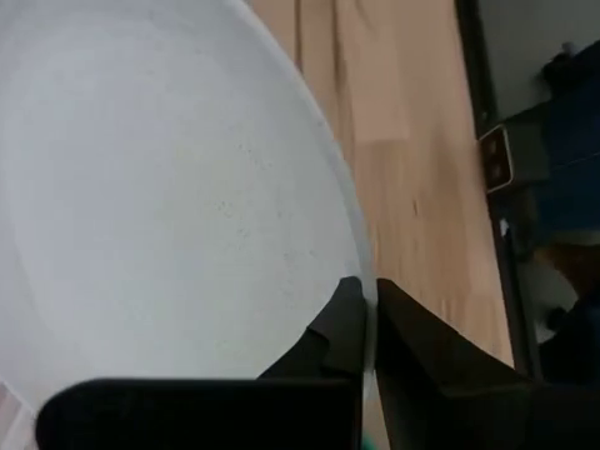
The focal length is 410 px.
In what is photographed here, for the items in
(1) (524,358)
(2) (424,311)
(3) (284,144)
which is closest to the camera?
(2) (424,311)

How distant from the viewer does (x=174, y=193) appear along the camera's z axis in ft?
0.47

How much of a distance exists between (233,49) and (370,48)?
0.880ft

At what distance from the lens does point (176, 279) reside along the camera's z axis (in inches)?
6.06

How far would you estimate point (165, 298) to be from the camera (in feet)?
0.52

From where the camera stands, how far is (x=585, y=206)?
18.84 inches

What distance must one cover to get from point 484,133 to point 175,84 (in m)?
0.28

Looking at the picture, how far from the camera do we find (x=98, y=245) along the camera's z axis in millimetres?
162

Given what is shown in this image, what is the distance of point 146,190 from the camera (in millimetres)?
146

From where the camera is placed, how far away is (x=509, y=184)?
269 mm

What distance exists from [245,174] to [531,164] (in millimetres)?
222

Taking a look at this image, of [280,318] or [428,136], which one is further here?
[428,136]

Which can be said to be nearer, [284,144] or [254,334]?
[284,144]

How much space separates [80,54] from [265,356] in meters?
0.12

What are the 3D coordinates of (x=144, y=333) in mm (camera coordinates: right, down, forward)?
(-62, 44, 165)

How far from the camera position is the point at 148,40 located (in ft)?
0.39

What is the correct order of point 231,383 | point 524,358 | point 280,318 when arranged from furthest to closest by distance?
point 524,358 → point 280,318 → point 231,383

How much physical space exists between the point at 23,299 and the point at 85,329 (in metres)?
0.03

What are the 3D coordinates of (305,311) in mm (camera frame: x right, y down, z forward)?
(2, 27, 126)

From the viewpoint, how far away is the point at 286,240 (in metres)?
0.12

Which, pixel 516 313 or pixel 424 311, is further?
pixel 516 313

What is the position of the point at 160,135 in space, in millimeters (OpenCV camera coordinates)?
(-45, -29, 134)

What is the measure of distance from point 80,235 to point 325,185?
10.9 centimetres
